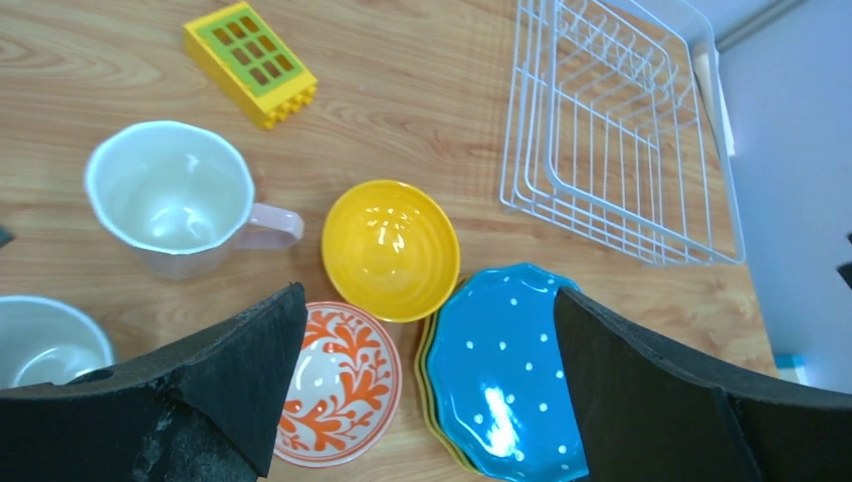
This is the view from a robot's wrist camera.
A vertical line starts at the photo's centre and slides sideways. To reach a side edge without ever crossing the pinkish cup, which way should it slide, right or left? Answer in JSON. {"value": "right"}
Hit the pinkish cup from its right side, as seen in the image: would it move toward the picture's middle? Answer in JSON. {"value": "no"}
